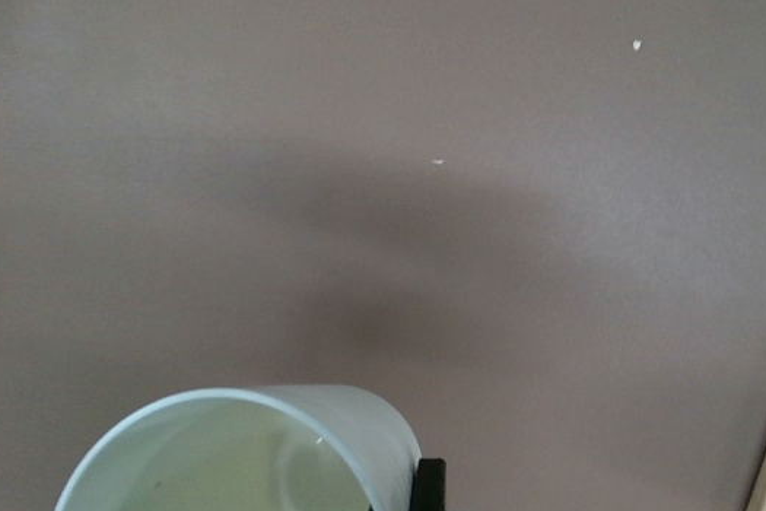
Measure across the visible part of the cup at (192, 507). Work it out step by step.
True size ≈ 8.3 cm
Edge pixels: (55, 508), (407, 507)
Apparent size = sqrt((407 - 55)^2 + (508 - 507)^2) = 352 px
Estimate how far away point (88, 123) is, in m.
0.354
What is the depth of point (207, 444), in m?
0.181
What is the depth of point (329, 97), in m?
0.334
